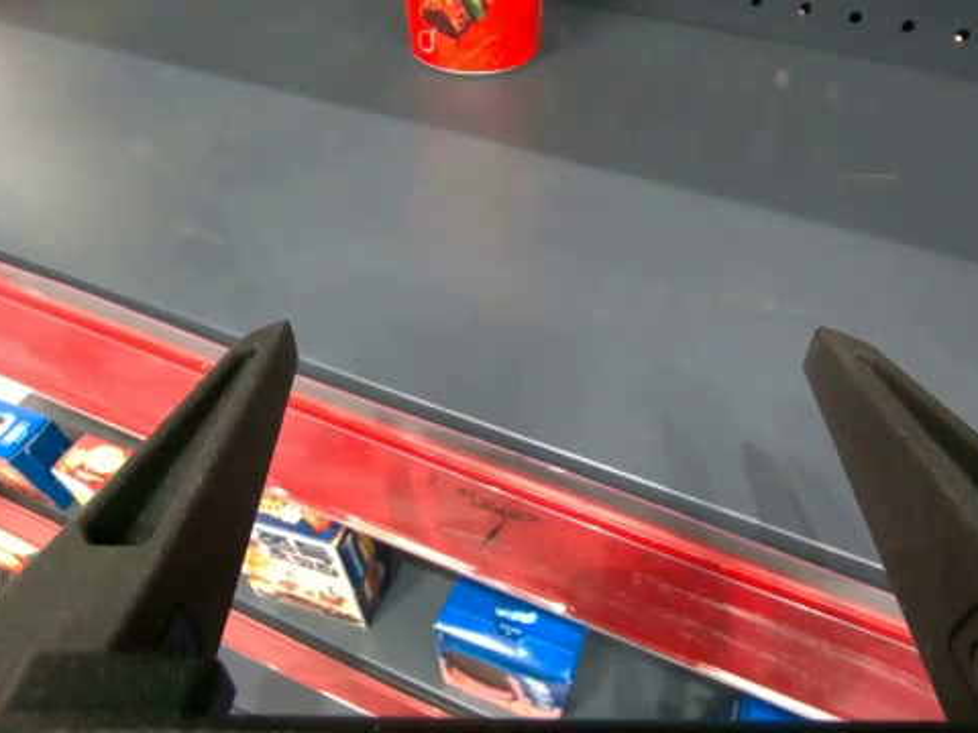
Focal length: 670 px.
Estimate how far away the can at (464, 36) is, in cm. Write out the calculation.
True size ≈ 5.5 cm
Edges: (412, 36), (538, 36)
Size in pixels = 538 − 412 = 126 px
Depth = focal length × true size / size in pixels = 670 × 5.5 / 126 = 29.2 cm
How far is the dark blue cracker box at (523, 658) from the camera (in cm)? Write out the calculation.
True size ≈ 8.8 cm
Edges: (436, 623), (573, 679)
Size in pixels = √((573 − 436)² + (679 − 623)²) = 148 px
Depth = focal length × true size / size in pixels = 670 × 8.8 / 148 = 39.8 cm
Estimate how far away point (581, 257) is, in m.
0.217
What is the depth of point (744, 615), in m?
0.158
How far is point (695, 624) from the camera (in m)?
0.166
